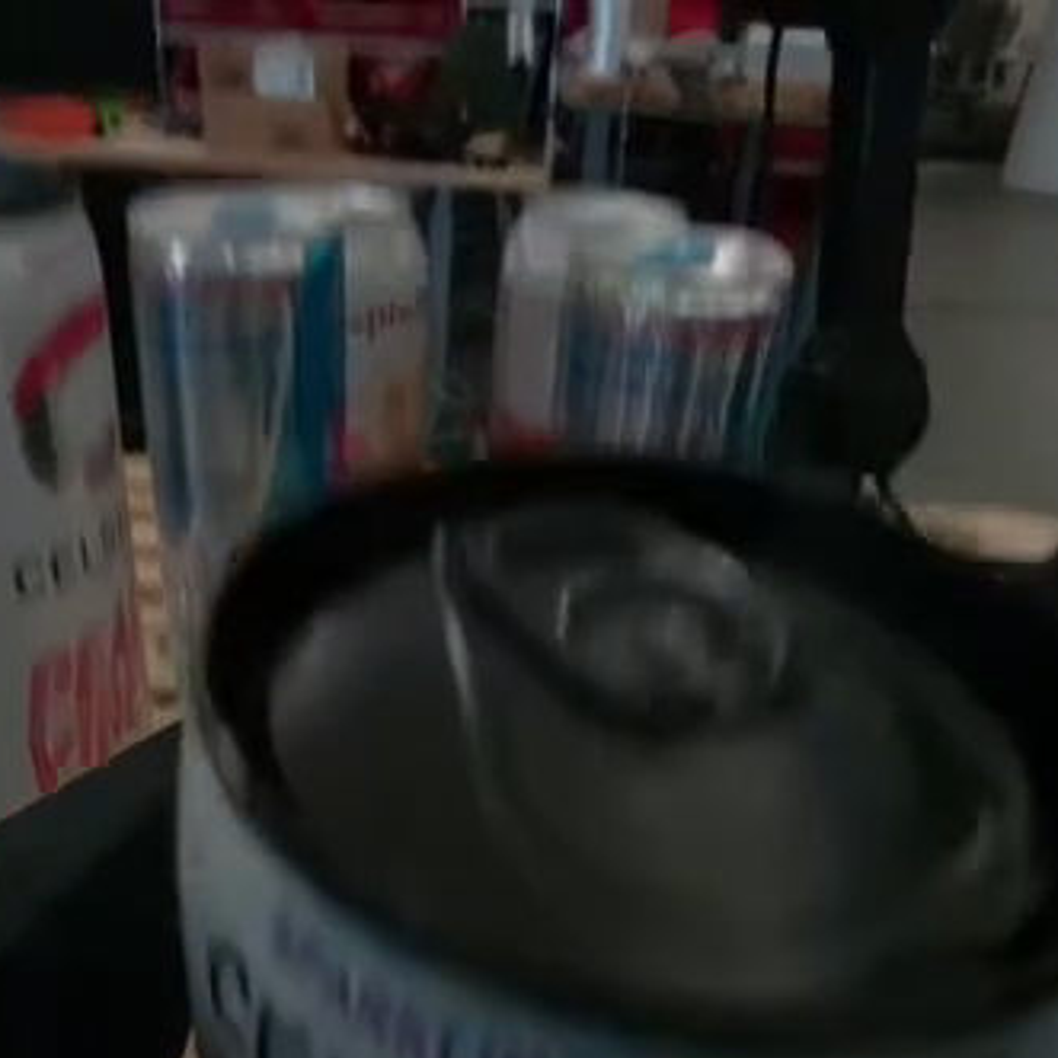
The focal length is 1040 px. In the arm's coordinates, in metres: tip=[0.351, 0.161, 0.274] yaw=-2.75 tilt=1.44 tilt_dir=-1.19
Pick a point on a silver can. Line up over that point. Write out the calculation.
Silver can: pixel (279, 270)
Spot straight below the gripper: (569, 765)
Offset right in the picture ≈ -0.055 m
Offset up in the picture ≈ 0.155 m
Picture right, in the arm's axes = (cos(yaw), sin(yaw)) = (cos(-2.75), sin(-2.75)) = (-0.924, -0.382)
Picture up, in the arm's axes = (-sin(yaw), cos(yaw)) = (0.382, -0.924)
Move = offset right * picture right + offset up * picture up = -0.055 * (-0.924, -0.382) + 0.155 * (0.382, -0.924) = (0.110, -0.122) m
Target = tip + move = (0.351, 0.161) + (0.110, -0.122) = (0.461, 0.039) m
Distance to move = sqrt(0.110^2 + (-0.122)^2) = 0.164 m
Already lined up (within 0.02 m)? 0.164 >= 0.02, so no
